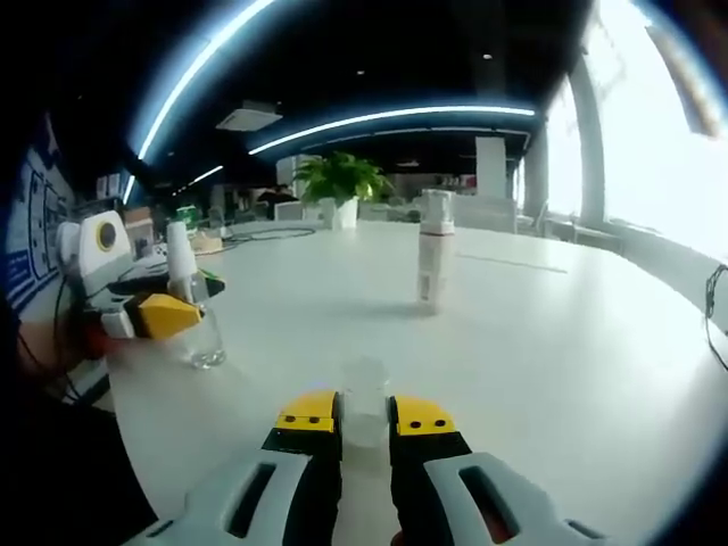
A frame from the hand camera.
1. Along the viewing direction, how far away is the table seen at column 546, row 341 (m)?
0.174
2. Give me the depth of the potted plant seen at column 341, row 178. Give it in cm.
80.0
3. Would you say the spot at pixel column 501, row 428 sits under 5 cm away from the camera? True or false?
false
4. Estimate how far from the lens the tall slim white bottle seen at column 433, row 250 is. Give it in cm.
21.6
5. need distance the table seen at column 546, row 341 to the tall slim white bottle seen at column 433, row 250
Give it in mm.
138
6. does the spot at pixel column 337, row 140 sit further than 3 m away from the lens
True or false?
true
